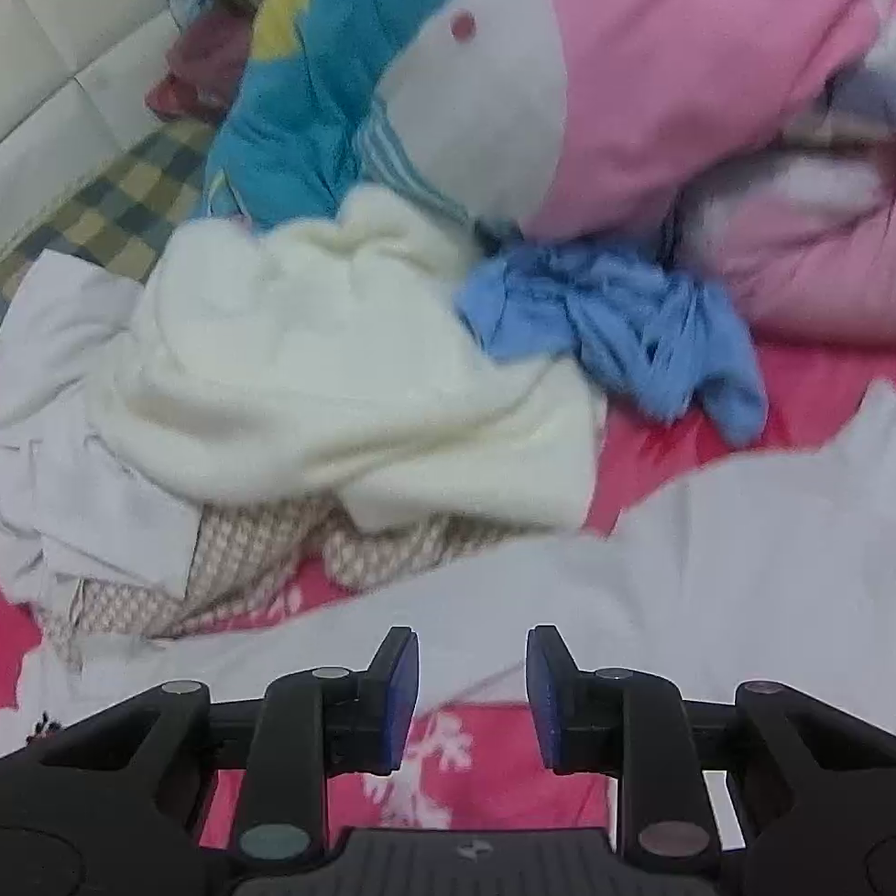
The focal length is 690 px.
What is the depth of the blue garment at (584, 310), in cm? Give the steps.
Real size ≈ 23.6 cm
Edges: (475, 269), (761, 378)
Size in pixels = √((761 − 475)² + (378 − 269)²) = 306 px
Distance = focal length × real size ÷ size in pixels = 690 × 23.6 ÷ 306 = 53.2 cm
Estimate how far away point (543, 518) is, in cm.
46.5
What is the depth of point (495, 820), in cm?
39.8
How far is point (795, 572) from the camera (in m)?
0.440
